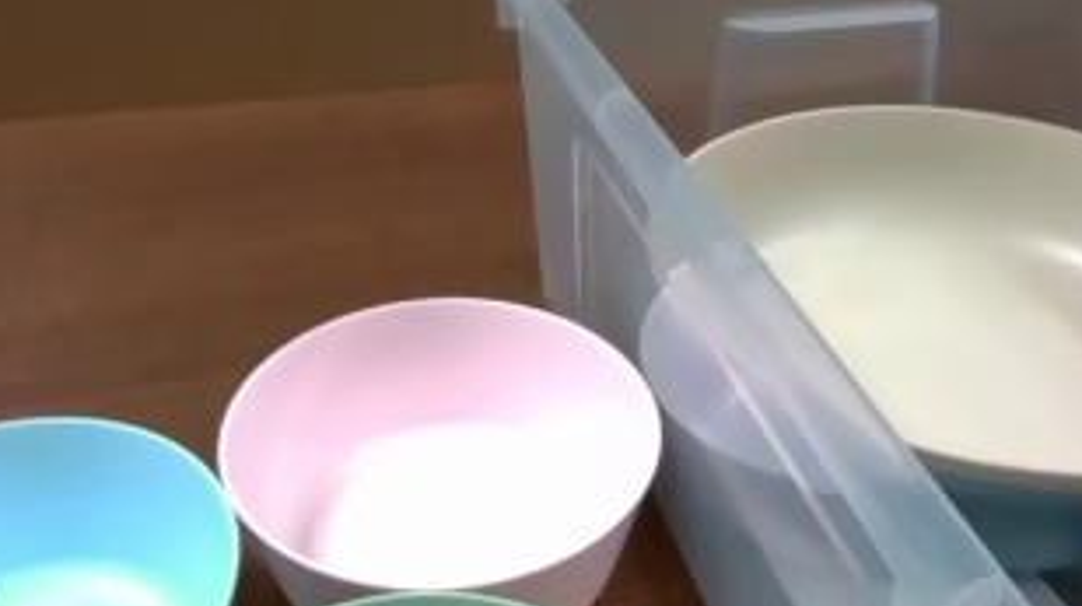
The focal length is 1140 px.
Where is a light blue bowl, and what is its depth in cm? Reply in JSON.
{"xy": [68, 509], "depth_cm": 31.4}
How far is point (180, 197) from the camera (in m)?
0.514
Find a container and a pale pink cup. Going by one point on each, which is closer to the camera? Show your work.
Container: at (1066, 12), depth ≈ 46.8 cm
Pale pink cup: at (442, 436), depth ≈ 36.0 cm
Compare the depths: 36.0 < 46.8
Answer: pale pink cup
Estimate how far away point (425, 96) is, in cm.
61.1
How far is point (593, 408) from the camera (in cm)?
33.5
